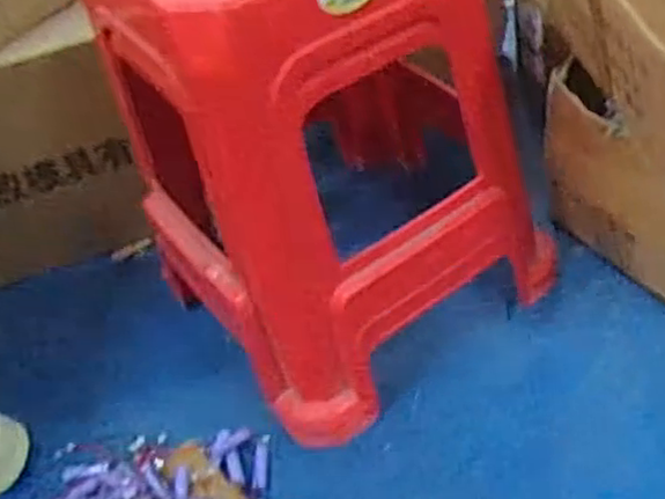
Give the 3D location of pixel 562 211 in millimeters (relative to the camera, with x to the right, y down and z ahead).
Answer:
(311, -52, 1040)

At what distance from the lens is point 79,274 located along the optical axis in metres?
1.167

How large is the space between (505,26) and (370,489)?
845 mm

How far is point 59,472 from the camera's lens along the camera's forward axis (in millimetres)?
971

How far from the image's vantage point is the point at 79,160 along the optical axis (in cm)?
118.3

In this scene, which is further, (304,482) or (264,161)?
(304,482)

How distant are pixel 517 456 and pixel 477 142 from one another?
345 millimetres

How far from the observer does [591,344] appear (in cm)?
91.8

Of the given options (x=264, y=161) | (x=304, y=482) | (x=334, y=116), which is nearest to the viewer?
(x=264, y=161)

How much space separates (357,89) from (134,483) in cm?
59.7

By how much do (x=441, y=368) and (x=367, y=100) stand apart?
0.434 m

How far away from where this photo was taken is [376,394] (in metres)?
0.934

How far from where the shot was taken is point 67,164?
1172mm

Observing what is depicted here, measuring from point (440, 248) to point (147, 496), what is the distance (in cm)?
40.3

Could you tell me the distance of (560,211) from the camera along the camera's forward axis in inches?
41.14

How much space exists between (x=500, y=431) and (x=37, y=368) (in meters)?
0.588

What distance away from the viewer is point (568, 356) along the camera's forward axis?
3.007 feet

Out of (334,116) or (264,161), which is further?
(334,116)

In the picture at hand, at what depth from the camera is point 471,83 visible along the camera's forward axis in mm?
789

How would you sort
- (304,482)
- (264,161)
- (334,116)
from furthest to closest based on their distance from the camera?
1. (334,116)
2. (304,482)
3. (264,161)

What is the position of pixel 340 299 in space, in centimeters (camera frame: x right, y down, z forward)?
(1.3, 5.0, 81.8)

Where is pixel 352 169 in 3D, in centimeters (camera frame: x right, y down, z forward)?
(3.6, -12.1, 123.1)
